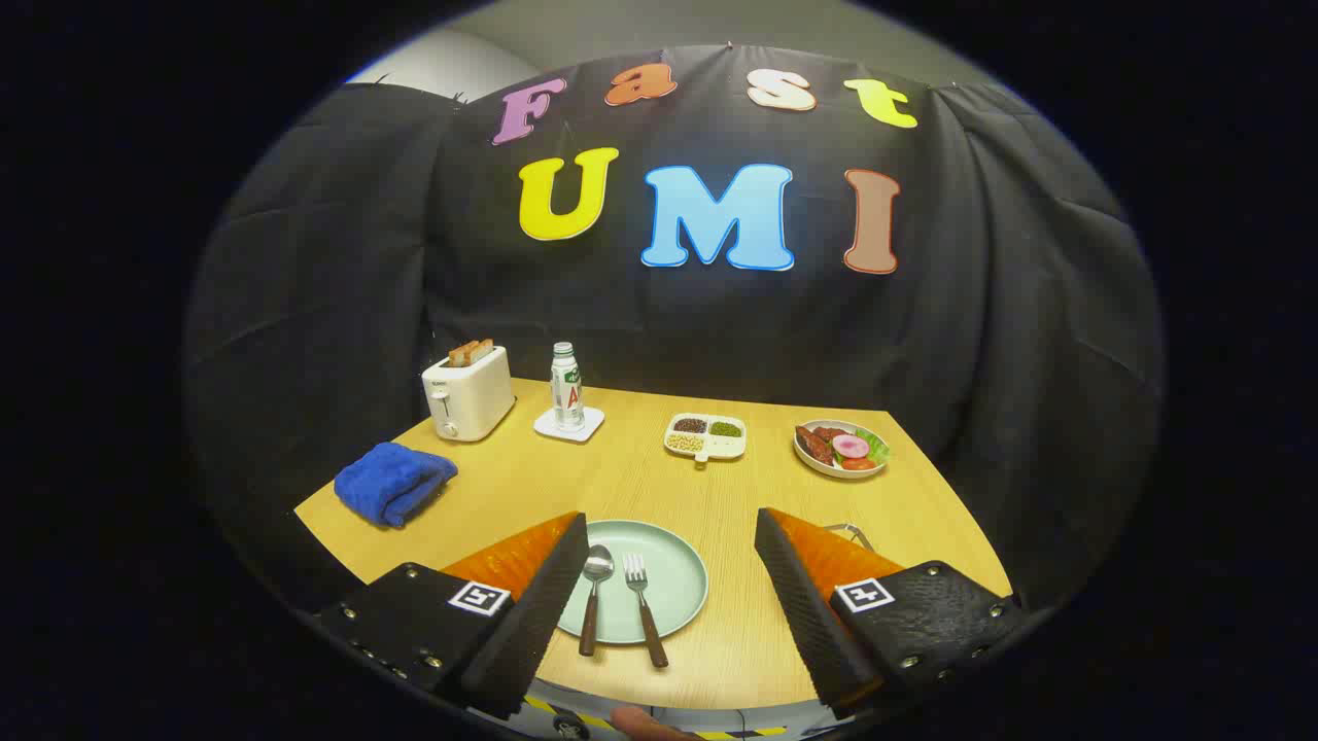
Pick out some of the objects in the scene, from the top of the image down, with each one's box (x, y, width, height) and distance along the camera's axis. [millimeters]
- yellow letter U: [519, 147, 100, 94], 798 mm
- blue letter M: [641, 164, 153, 107], 666 mm
- white bottle: [551, 342, 34, 89], 644 mm
- white toaster: [421, 346, 94, 96], 576 mm
- white square coaster: [533, 407, 71, 35], 691 mm
- divided food tray: [662, 413, 85, 50], 630 mm
- plate of food: [793, 420, 98, 60], 582 mm
- light green plate: [558, 520, 150, 124], 316 mm
- spoon: [579, 544, 35, 113], 339 mm
- fork: [623, 554, 45, 114], 352 mm

